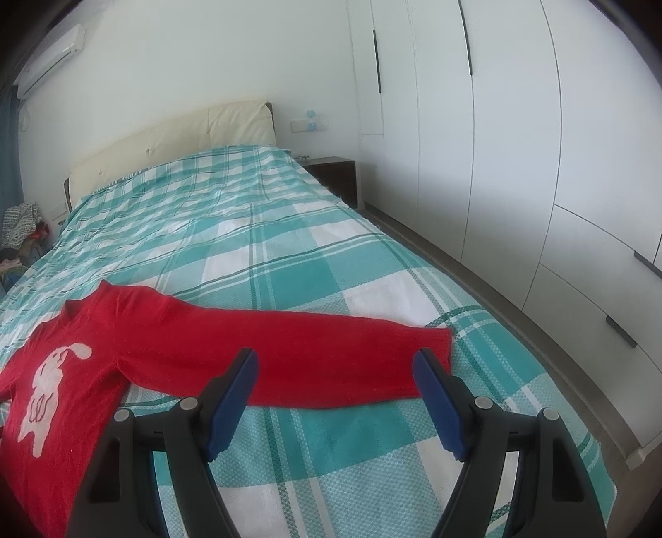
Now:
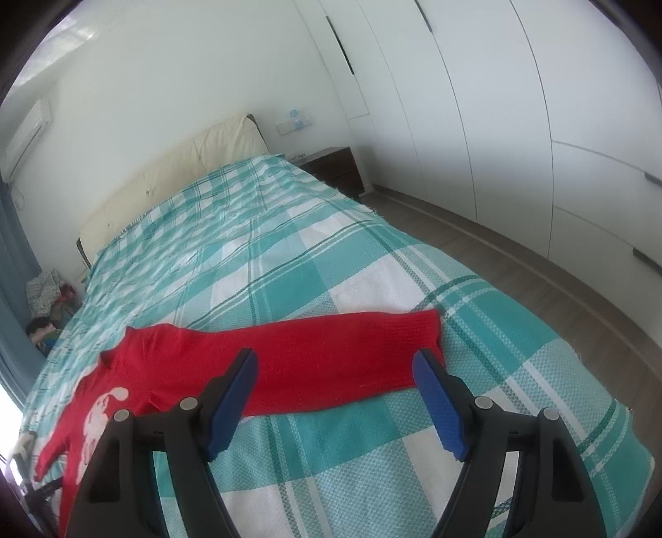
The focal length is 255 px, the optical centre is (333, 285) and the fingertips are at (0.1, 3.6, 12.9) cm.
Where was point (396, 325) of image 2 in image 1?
[410, 337]
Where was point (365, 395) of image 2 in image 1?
[377, 399]
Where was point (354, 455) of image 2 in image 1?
[367, 457]
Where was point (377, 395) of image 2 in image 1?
[389, 401]
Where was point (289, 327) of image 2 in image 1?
[297, 319]
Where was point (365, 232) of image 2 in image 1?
[382, 244]
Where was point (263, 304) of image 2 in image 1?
[266, 290]
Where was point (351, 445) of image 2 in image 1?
[363, 447]
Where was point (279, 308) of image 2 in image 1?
[284, 297]
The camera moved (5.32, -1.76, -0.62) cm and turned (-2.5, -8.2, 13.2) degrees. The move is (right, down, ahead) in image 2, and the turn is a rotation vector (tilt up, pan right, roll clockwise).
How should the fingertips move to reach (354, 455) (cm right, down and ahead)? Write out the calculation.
In image 1: (367, 457)
Lens distortion: too large to triangulate
Depth by eye ≈ 14.6 cm
Right of the camera ≈ 1.4 cm
Down from the camera ≈ 11.6 cm
Offset = (right, down, depth) − fingertips = (1.4, 11.6, 14.6) − (0.1, 3.6, 12.9) = (1.3, 8.0, 1.7) cm
Is that point where the fingertips would close? no
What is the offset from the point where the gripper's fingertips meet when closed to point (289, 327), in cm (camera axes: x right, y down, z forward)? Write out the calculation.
In image 1: (297, 319)
Lens distortion: small
Without the rotation = (297, 319) rotated by (2.5, 8.2, -13.2) degrees = (341, 311)
Disparity in x = 341 − 289 = 52 px
Pixels from centre = 341 − 333 = 8 px
Depth = (focal length × move right − pixels from centre × move ahead) ÷ disparity = (255 × 5.32 − 8 × (-0.62)) ÷ 52 = (1356.6 − (-4.96)) ÷ 52 = 1361.56 ÷ 52 = 26.2 cm
Right of the camera ≈ -4.7 cm
Down from the camera ≈ 4.5 cm
Offset = (right, down, depth) − fingertips = (-4.7, 4.5, 26.2) − (0.1, 3.6, 12.9) = (-4.8, 0.9, 13.3) cm
Is that point where the fingertips would close? no
